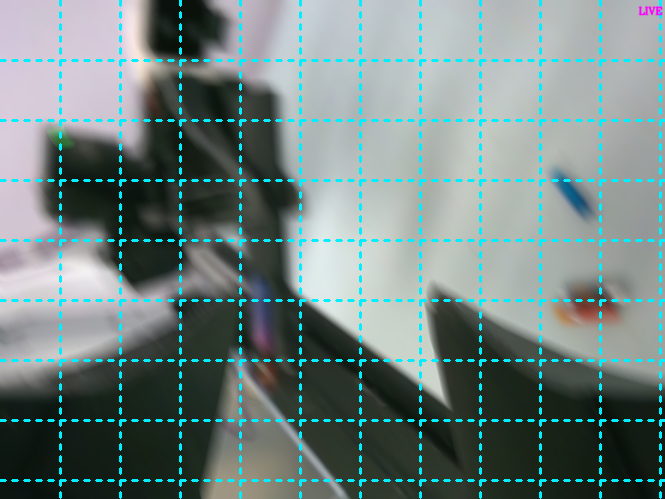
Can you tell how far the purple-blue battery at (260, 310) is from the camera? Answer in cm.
22.6 cm
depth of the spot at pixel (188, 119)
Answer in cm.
23.1 cm
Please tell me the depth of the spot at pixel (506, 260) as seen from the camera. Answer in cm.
36.5 cm
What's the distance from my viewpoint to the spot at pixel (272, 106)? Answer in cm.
20.1 cm
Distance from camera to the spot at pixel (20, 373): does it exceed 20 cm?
Yes
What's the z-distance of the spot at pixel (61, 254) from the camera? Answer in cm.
33.9 cm
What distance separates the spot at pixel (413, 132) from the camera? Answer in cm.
46.2 cm
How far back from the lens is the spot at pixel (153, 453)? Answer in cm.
8.2 cm
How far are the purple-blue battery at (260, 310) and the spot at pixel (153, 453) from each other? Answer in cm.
14.5 cm
